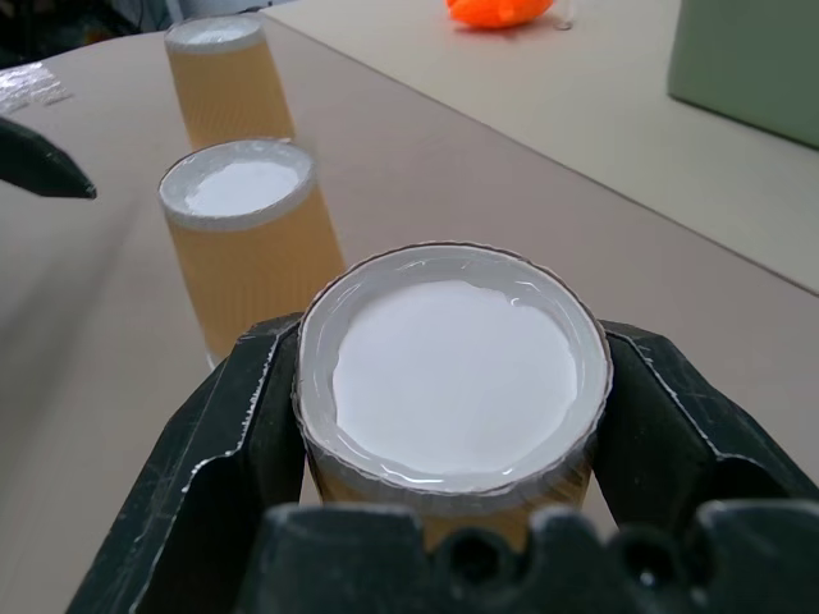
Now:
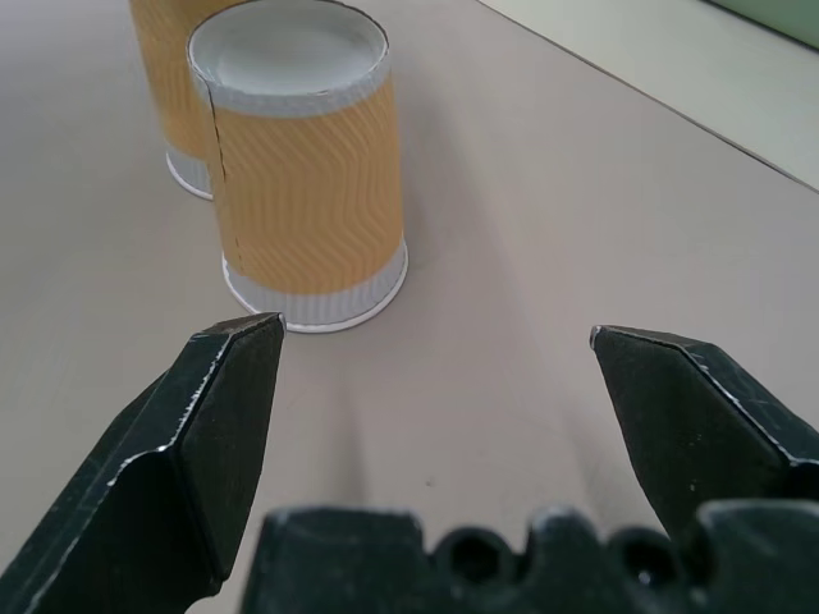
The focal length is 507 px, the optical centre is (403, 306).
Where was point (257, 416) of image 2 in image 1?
on the gripper
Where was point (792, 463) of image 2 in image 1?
on the gripper
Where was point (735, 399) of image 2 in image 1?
on the gripper
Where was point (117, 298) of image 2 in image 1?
hidden
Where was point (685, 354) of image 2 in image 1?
on the gripper
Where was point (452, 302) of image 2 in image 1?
hidden
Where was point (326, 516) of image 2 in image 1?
on the gripper
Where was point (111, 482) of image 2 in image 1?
on the gripper
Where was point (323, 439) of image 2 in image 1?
out of view
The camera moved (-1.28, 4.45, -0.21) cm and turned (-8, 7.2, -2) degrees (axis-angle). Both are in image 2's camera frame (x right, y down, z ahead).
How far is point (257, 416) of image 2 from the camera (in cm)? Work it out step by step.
Same point in image 1: it moves with the camera, so can't triangulate
Depth ≈ 8.6 cm
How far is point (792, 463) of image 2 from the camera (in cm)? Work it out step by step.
Same point in image 1: it moves with the camera, so can't triangulate
Depth ≈ 5.9 cm
